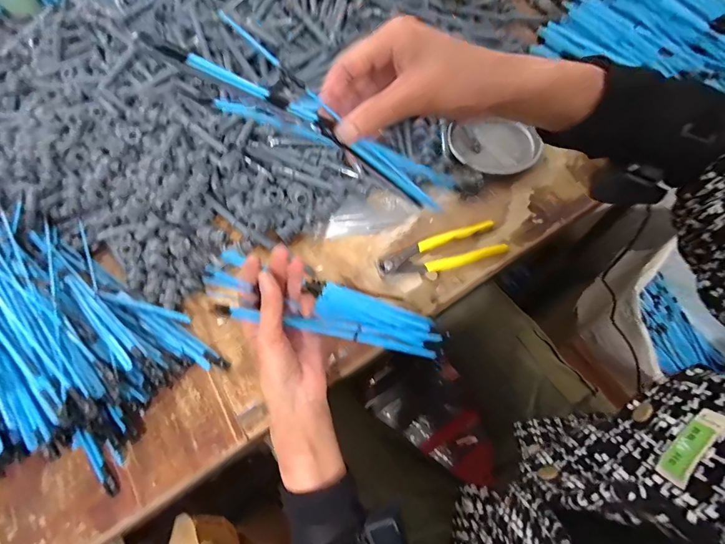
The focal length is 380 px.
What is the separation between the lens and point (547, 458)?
310mm

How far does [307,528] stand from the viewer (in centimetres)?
34.1

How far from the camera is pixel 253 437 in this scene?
404 mm

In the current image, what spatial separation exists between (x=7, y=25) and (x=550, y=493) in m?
1.131

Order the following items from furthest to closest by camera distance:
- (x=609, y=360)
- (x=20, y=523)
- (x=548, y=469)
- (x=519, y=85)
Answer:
(x=609, y=360) → (x=20, y=523) → (x=548, y=469) → (x=519, y=85)

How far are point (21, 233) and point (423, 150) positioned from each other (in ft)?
1.795

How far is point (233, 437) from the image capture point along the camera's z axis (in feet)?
1.317

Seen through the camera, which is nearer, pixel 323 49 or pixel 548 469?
pixel 548 469

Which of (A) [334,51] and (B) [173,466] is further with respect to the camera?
(A) [334,51]

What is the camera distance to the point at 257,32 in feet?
1.798

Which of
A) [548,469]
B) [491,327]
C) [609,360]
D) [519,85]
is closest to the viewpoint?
[519,85]

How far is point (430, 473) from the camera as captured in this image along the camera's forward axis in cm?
48.6

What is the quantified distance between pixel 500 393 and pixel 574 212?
0.271 metres

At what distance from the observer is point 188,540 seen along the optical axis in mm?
599

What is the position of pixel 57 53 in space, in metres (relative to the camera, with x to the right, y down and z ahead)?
(-0.477, -0.341, 0.587)

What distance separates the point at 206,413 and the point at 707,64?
32.88 inches

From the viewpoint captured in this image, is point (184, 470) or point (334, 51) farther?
point (334, 51)

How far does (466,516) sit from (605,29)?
0.705 m

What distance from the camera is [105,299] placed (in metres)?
0.439

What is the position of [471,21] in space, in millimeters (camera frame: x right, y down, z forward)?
(189, -435, 652)

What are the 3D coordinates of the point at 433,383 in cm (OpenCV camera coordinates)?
(22.8, 35.8, 120.9)

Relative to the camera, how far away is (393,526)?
0.328 m

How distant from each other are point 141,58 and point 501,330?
669 mm
